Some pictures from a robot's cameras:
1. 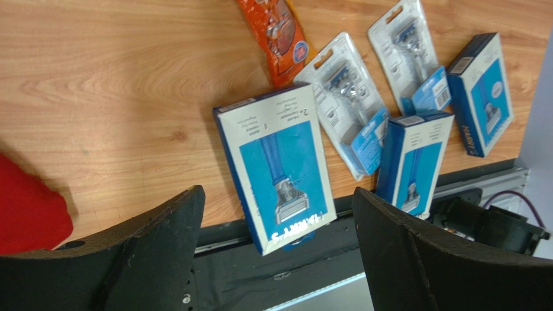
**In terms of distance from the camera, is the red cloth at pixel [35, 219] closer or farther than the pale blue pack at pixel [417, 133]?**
closer

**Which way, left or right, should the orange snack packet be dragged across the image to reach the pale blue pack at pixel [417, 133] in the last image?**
right

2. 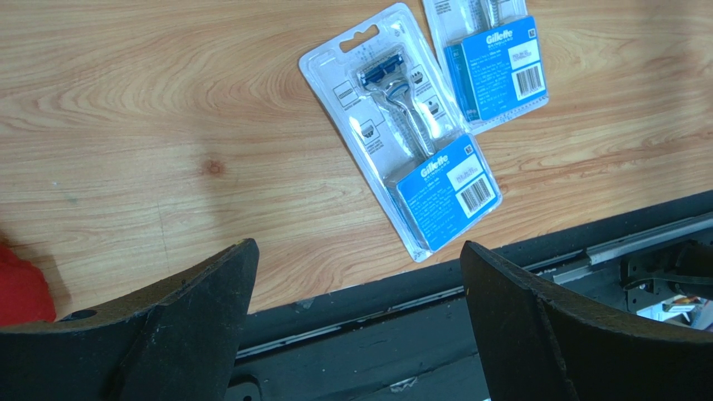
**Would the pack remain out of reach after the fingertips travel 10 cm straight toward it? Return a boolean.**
true

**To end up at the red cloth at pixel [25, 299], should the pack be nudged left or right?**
left

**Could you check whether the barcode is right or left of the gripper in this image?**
right

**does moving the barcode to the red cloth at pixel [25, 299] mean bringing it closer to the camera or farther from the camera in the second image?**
closer

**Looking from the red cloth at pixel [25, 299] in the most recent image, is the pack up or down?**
up

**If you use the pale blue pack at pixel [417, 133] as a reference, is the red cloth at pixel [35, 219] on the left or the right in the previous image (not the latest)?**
left

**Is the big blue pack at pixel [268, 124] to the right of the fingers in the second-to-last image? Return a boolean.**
false

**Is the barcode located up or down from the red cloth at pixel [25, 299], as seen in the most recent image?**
up

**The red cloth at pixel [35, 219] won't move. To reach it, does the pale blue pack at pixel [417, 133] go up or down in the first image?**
down

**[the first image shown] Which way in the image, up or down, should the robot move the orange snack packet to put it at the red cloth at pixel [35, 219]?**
down

